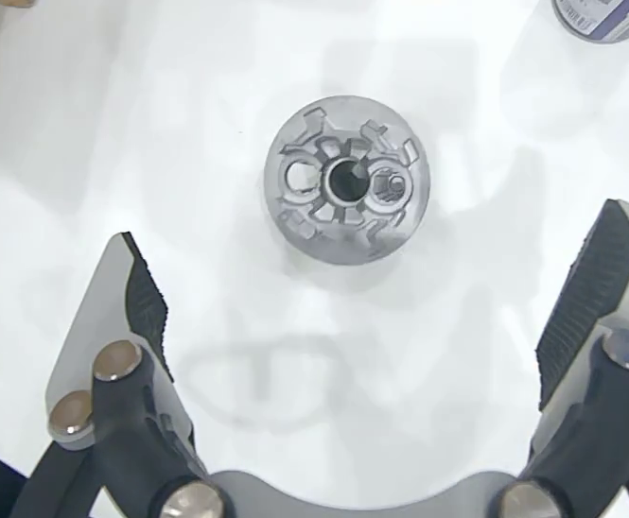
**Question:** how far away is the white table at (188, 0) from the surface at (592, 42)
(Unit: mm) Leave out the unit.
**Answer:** 189

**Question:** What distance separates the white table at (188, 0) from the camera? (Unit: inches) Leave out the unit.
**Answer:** 8.4

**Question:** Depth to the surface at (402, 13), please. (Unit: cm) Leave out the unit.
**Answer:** 18.7

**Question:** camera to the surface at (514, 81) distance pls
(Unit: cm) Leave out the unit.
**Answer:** 18.0

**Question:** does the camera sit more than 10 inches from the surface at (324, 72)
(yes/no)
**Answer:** No

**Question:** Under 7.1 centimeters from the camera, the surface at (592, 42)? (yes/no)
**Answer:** No

